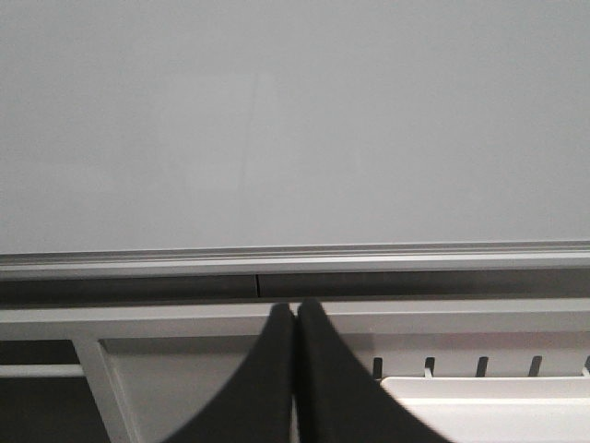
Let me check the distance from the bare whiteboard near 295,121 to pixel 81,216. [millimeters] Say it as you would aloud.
one hundred fifty-four millimetres
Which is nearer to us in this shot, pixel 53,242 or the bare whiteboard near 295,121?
the bare whiteboard near 295,121
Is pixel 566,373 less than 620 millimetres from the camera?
yes
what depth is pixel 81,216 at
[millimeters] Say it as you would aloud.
two hundred ninety-eight millimetres
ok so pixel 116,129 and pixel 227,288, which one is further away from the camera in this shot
pixel 227,288
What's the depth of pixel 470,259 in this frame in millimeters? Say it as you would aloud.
three hundred five millimetres
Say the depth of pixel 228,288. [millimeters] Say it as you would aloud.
three hundred twenty-nine millimetres
